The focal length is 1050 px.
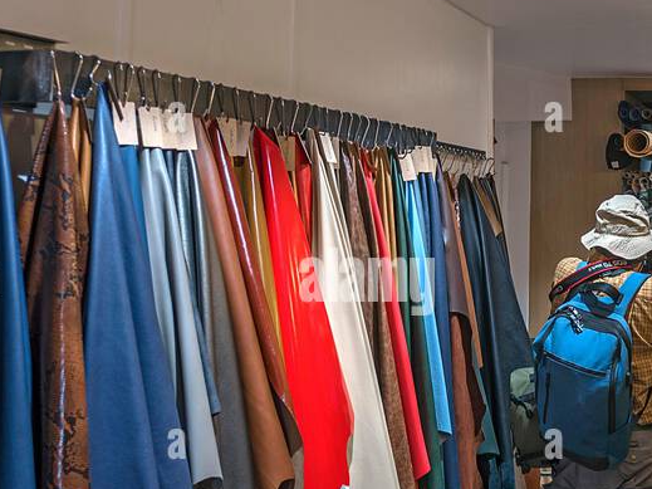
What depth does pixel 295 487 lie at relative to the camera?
87.1 inches

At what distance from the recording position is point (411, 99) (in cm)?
395

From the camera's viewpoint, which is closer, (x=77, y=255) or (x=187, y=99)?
(x=77, y=255)

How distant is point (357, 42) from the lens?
350cm

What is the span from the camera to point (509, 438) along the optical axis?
11.9 feet

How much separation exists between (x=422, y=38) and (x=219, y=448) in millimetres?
2409

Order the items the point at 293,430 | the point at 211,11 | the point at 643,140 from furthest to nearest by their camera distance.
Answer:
the point at 643,140 → the point at 211,11 → the point at 293,430

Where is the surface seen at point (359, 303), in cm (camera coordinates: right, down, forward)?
(9, 16, 273)

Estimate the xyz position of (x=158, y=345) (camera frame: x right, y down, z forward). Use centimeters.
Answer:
(-30, 19, 191)

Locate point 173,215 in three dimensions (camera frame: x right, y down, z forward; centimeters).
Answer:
(-29, -5, 206)

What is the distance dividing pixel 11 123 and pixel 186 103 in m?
0.47

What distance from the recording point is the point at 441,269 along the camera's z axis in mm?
3393

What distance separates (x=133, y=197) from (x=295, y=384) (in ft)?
2.16

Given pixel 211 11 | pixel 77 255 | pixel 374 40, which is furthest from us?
pixel 374 40

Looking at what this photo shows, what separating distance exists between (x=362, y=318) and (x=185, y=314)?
31.7 inches

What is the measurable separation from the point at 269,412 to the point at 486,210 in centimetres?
206

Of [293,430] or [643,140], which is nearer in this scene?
[293,430]

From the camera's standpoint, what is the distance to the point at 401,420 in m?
2.80

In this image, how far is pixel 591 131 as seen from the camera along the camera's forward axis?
6567mm

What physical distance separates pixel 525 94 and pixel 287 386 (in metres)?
4.56

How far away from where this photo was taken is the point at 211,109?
7.80ft

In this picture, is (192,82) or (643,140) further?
(643,140)

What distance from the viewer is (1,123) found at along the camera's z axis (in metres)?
1.83
